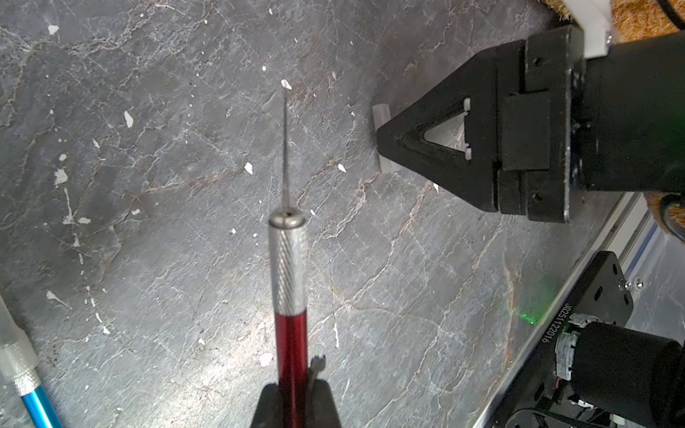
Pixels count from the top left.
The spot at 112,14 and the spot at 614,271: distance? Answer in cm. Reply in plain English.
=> Around 44.1 cm.
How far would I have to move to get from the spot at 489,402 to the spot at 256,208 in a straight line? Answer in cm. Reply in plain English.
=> Around 22.9 cm, point to point.
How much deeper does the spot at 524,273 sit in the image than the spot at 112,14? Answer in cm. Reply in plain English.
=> by 16.5 cm
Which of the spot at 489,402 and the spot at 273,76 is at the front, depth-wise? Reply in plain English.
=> Closer: the spot at 273,76
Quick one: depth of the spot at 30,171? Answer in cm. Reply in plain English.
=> 13.2 cm, roughly.
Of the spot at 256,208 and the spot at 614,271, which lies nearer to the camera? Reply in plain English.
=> I'd say the spot at 256,208.
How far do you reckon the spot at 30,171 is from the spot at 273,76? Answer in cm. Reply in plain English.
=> Around 12.2 cm, point to point.
